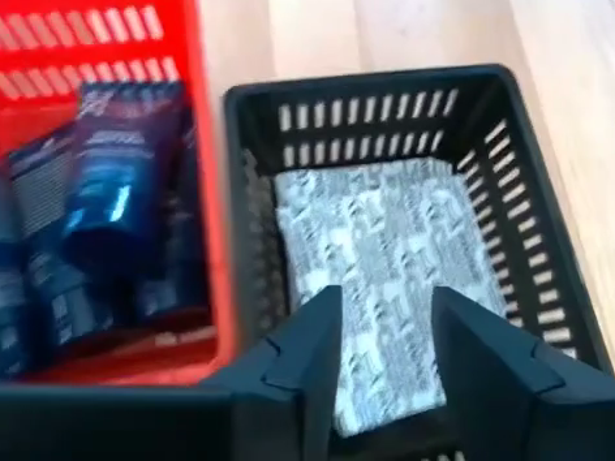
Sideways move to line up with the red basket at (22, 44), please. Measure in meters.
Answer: 0.14 m to the left
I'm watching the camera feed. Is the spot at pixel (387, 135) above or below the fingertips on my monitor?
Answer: above
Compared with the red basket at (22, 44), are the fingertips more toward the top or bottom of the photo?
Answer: bottom
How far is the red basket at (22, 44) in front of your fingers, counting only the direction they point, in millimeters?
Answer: about 89 mm
